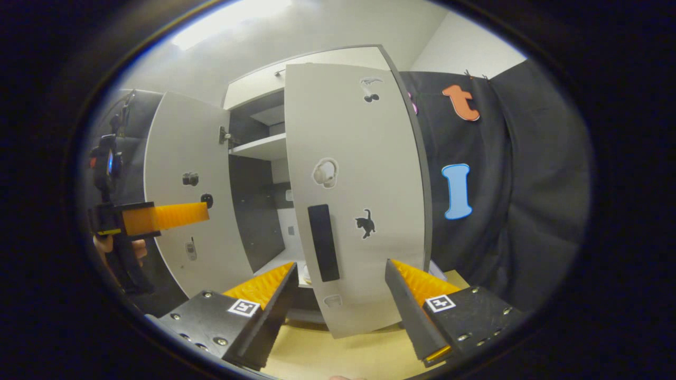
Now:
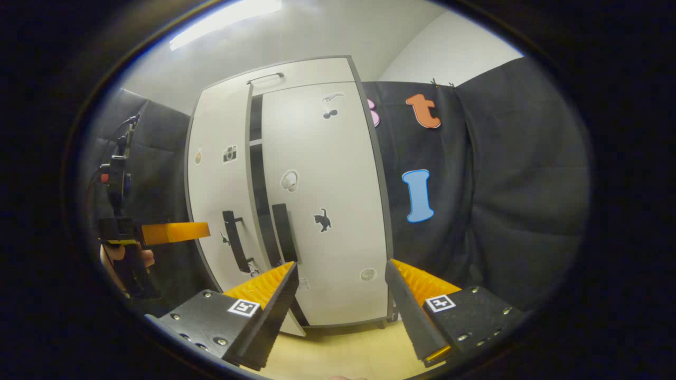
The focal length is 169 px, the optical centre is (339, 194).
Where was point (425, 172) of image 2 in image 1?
[465, 166]
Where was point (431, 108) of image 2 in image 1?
[468, 100]
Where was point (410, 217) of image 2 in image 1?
[447, 214]
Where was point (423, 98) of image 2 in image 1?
[460, 90]
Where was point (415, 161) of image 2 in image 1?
[455, 155]
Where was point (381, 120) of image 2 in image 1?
[418, 111]
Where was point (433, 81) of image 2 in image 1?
[467, 72]
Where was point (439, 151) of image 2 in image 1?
[479, 145]
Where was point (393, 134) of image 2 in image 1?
[432, 127]
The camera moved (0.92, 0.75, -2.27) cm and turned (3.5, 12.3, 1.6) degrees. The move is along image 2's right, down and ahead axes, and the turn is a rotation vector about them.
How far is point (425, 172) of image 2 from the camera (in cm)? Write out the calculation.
Same point in image 1: (465, 166)
Lens distortion: too large to triangulate
Depth by eye ~ 80.1 cm
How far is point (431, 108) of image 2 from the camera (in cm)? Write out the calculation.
Same point in image 1: (468, 100)
Lens distortion: too large to triangulate
Depth by eye ~ 77.1 cm
